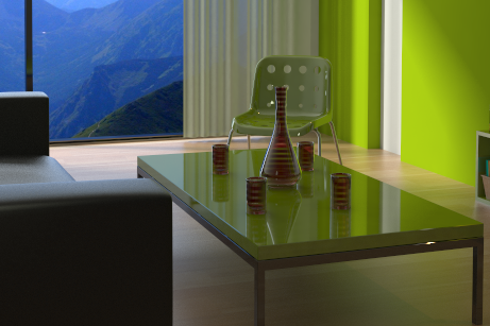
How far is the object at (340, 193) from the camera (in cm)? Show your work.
Opposite edges: (340, 172), (340, 210)
True span ≈ 13.7 cm
Apparent span = 210 - 172 = 38 px
Focal length ≈ 940 px
Depth = focal length * true span / apparent span = 940 * 13.7 / 38 = 338.9 cm
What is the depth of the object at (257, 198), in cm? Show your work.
Opposite edges: (256, 176), (256, 215)
True span ≈ 13.7 cm
Apparent span = 215 - 176 = 39 px
Depth = focal length * true span / apparent span = 940 * 13.7 / 39 = 330.2 cm
